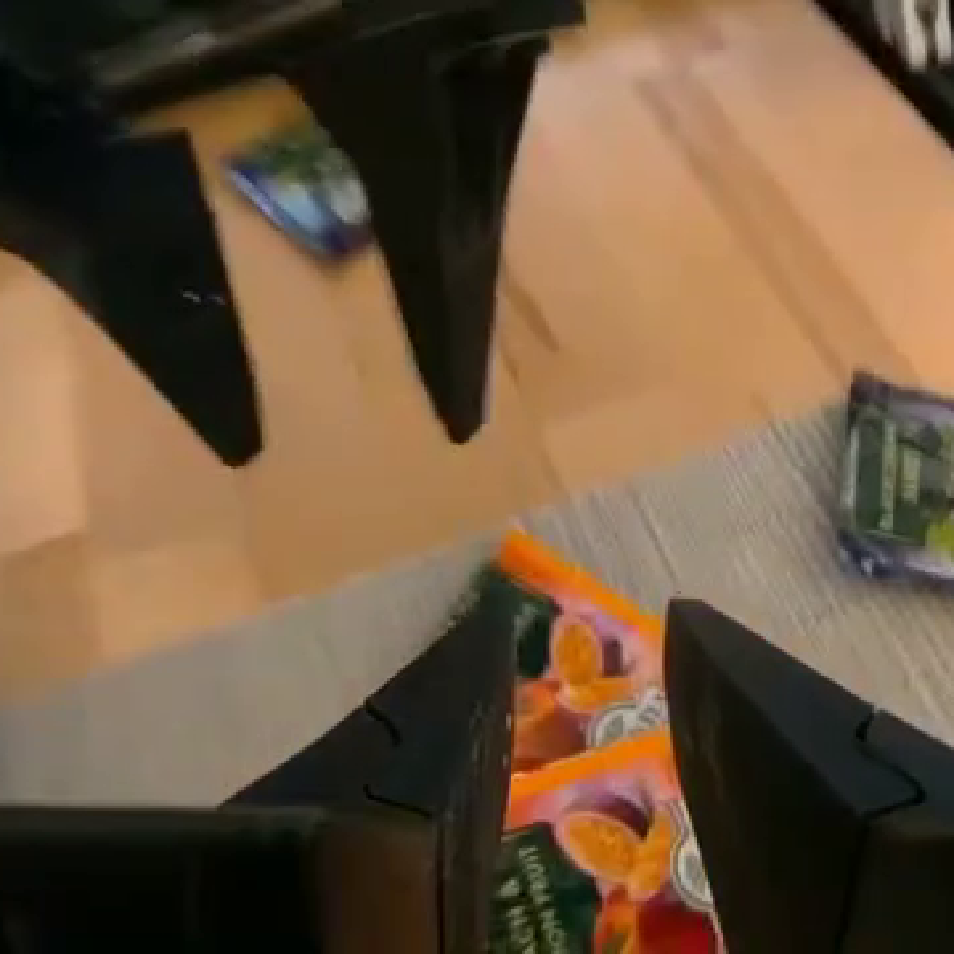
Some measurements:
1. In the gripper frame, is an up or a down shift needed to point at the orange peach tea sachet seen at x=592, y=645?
Down.
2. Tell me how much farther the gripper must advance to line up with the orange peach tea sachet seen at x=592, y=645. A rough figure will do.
11 cm.
